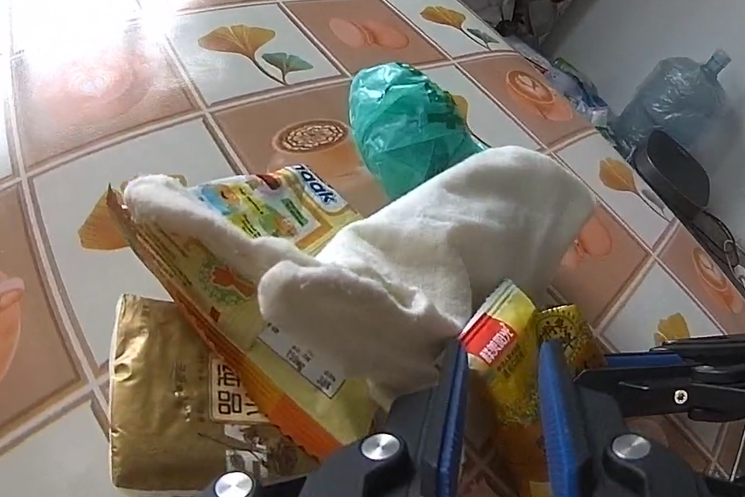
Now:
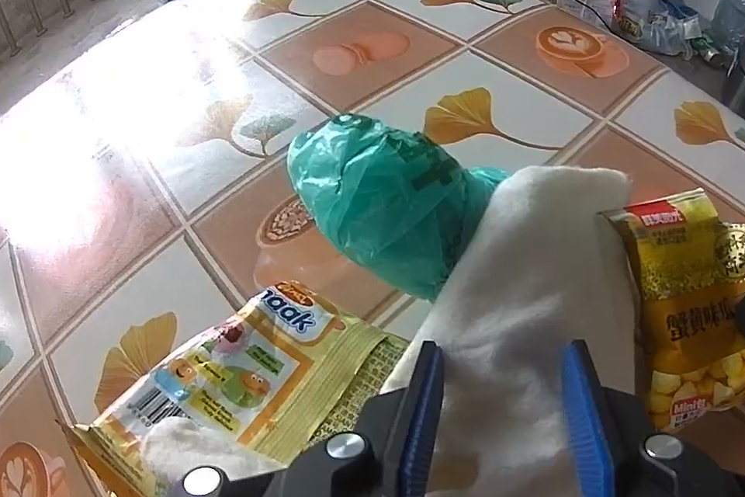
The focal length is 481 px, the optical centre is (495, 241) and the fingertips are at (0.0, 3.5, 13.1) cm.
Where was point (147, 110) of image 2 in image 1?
[174, 6]
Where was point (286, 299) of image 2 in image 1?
[315, 177]
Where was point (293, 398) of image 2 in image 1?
[315, 246]
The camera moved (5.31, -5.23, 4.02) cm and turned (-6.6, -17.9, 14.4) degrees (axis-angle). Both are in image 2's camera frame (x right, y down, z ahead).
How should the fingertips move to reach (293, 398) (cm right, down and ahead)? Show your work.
Same point in image 1: (315, 246)
Lens distortion: significant, but it mostly cancels in the depth
With the camera's turn undone = (315, 246) rotated by (6.6, 17.9, -14.4) degrees = (471, 216)
Shift in y = 216 − 398 = -182 px
Pixels from centre = 216 − 241 = -25 px
Depth = (focal length × move down − pixels from centre × move ahead) / shift = (481 × (-5.23) − (-25) × 4.02) / (-182) = (-2515.63 − (-100.5)) / (-182) = -2415.13 / (-182) = 13.3 cm
Right of the camera ≈ -6.2 cm
Down from the camera ≈ 4.8 cm
From the fingertips = (right, down, depth) − fingertips = (-6.2, 4.8, 13.3) − (0.0, 3.5, 13.1) = (-6.2, 1.3, 0.2) cm
Between the fingers? no
